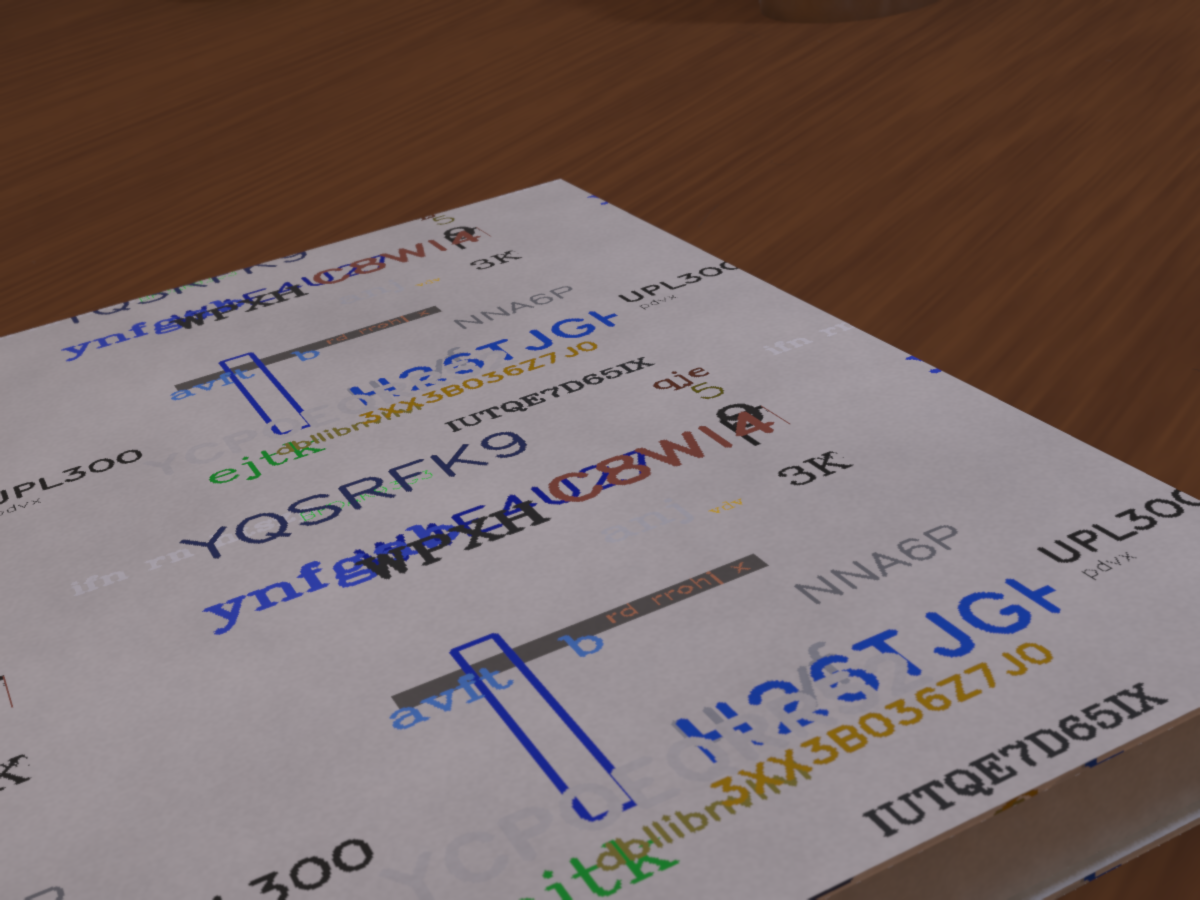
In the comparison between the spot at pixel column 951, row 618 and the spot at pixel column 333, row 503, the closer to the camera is the spot at pixel column 951, row 618.
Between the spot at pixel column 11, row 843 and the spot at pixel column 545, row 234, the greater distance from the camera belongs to the spot at pixel column 545, row 234.
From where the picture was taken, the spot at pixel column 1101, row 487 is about 0.202 m away.
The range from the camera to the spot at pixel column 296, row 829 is 0.163 m.
